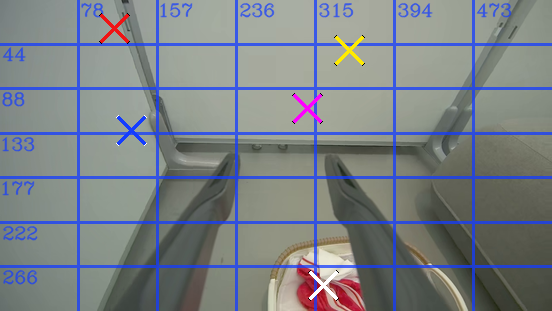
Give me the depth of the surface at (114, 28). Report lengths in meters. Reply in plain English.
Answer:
That's 0.370 m.
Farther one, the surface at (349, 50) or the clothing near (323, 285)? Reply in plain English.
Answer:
It would be the surface at (349, 50).
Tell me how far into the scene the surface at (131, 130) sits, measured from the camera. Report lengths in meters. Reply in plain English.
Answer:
That's 0.437 m.
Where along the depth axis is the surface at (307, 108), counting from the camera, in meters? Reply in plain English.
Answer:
0.678 m, roughly.
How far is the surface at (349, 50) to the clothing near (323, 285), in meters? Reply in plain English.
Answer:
Close to 0.565 m.
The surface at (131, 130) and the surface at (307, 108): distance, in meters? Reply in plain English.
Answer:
Best guess: 0.481 m.
